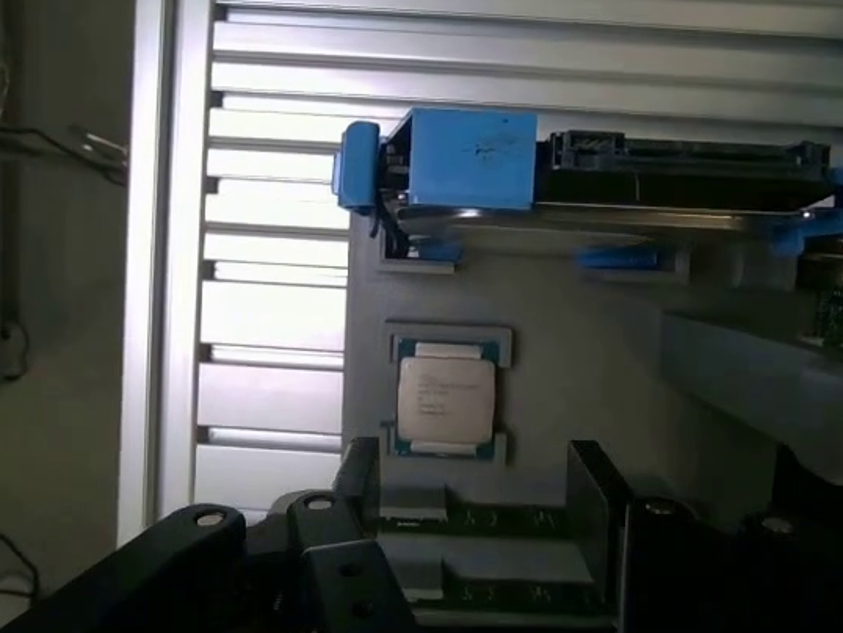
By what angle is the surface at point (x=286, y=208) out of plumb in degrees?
90
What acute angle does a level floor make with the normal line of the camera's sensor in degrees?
84
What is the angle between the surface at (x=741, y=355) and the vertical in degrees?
4
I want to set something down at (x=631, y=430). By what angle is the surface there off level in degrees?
2
